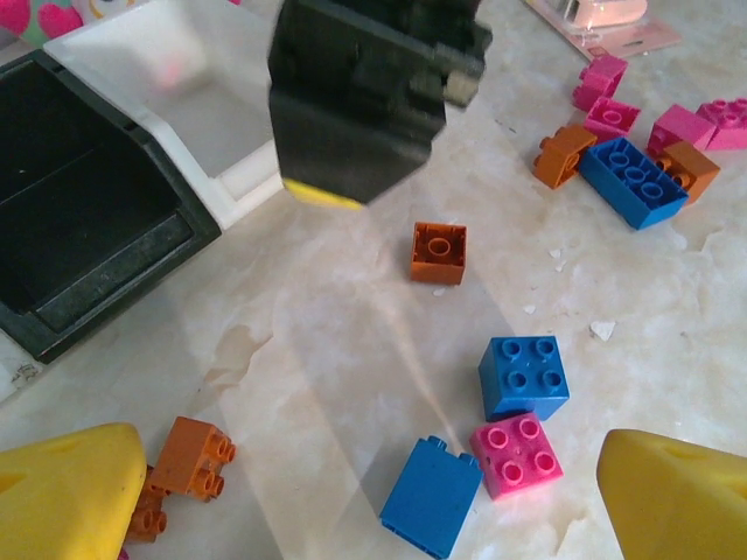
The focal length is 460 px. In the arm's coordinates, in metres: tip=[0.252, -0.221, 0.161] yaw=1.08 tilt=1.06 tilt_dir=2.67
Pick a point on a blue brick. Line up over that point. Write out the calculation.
Blue brick: pixel (522, 376)
Where the gripper would land: (377, 535)
Gap right in the picture ~ 0.069 m
Gap up in the picture ~ 0.060 m
Picture right, in the arm's axes = (cos(yaw), sin(yaw)) = (cos(1.08), sin(1.08)) = (0.471, 0.882)
Picture up, in the arm's axes = (-sin(yaw), cos(yaw)) = (-0.882, 0.471)
Move = gap right * picture right + gap up * picture up = 0.069 * (0.471, 0.882) + 0.060 * (-0.882, 0.471) = (-0.020, 0.089) m
New position = tip + move = (0.252, -0.221) + (-0.020, 0.089) = (0.232, -0.132) m
Distance to move = sqrt((-0.020)**2 + 0.089**2) = 0.091 m
Lined up already (within 0.02 m)? 0.091 >= 0.02, so no
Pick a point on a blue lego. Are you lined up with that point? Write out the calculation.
Blue lego: pixel (428, 502)
Where the gripper would land: (377, 535)
Gap right in the picture ~ 0.023 m
Gap up in the picture ~ 0.009 m
Picture right, in the arm's axes = (cos(yaw), sin(yaw)) = (cos(1.08), sin(1.08)) = (0.471, 0.882)
Picture up, in the arm's axes = (-sin(yaw), cos(yaw)) = (-0.882, 0.471)
Move = gap right * picture right + gap up * picture up = 0.023 * (0.471, 0.882) + 0.009 * (-0.882, 0.471) = (0.003, 0.025) m
New position = tip + move = (0.252, -0.221) + (0.003, 0.025) = (0.255, -0.196) m
Distance to move = sqrt(0.003**2 + 0.025**2) = 0.025 m
Lined up (within 0.02 m)? 0.025 >= 0.02, so no
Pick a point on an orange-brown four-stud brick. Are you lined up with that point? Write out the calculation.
Orange-brown four-stud brick: pixel (195, 452)
Where the gripper would land: (377, 535)
Gap right in the picture ~ -0.082 m
Gap up in the picture ~ 0.030 m
Picture right, in the arm's axes = (cos(yaw), sin(yaw)) = (cos(1.08), sin(1.08)) = (0.471, 0.882)
Picture up, in the arm's axes = (-sin(yaw), cos(yaw)) = (-0.882, 0.471)
Move = gap right * picture right + gap up * picture up = -0.082 * (0.471, 0.882) + 0.030 * (-0.882, 0.471) = (-0.065, -0.058) m
New position = tip + move = (0.252, -0.221) + (-0.065, -0.058) = (0.187, -0.279) m
Distance to move = sqrt((-0.065)**2 + (-0.058)**2) = 0.087 m
Lined up (within 0.02 m)? 0.087 >= 0.02, so no
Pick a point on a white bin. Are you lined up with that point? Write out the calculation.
White bin: pixel (180, 64)
Where the gripper would land: (377, 535)
Gap right in the picture ~ -0.157 m
Gap up in the picture ~ 0.334 m
Picture right, in the arm's axes = (cos(yaw), sin(yaw)) = (cos(1.08), sin(1.08)) = (0.471, 0.882)
Picture up, in the arm's axes = (-sin(yaw), cos(yaw)) = (-0.882, 0.471)
Move = gap right * picture right + gap up * picture up = -0.157 * (0.471, 0.882) + 0.334 * (-0.882, 0.471) = (-0.369, 0.019) m
New position = tip + move = (0.252, -0.221) + (-0.369, 0.019) = (-0.117, -0.202) m
Distance to move = sqrt((-0.369)**2 + 0.019**2) = 0.369 m
Lined up (within 0.02 m)? 0.369 >= 0.02, so no
